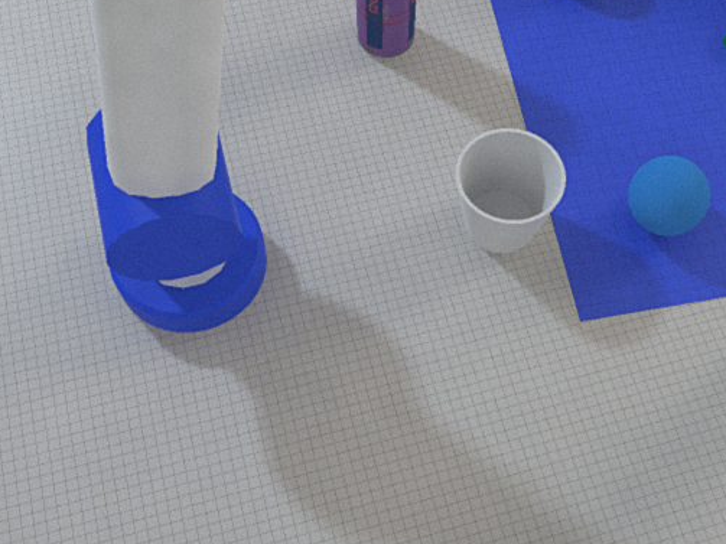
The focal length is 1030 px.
> Of the ball near (668,195) and the spot at (295,82), which lies nearer to the camera?
The ball near (668,195), by the look of it.
> What's the depth to the cup near (507,186)?
Its depth is about 87.1 centimetres.
> In this image, which is closer: the spot at (720,58) or the spot at (705,183)?
the spot at (705,183)
> Could you tell me how far apart the ball near (668,195) and the cup near (507,186) really are?
I get 13.8 centimetres.
> Find the depth of the spot at (97,270).
Somewhere near 85.4 centimetres.
